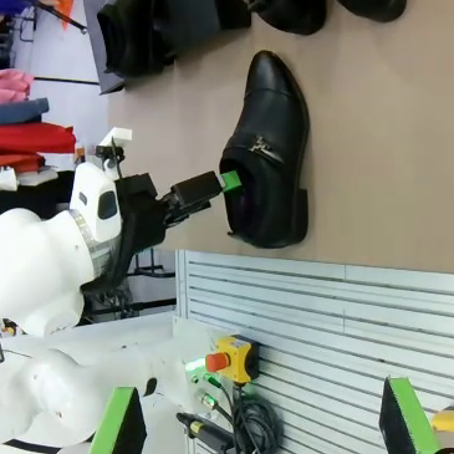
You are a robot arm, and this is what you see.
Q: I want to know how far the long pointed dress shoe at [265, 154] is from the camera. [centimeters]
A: 53.9 cm
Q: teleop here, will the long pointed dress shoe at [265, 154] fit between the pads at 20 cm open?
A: yes
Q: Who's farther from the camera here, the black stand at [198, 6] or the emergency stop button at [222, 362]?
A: the emergency stop button
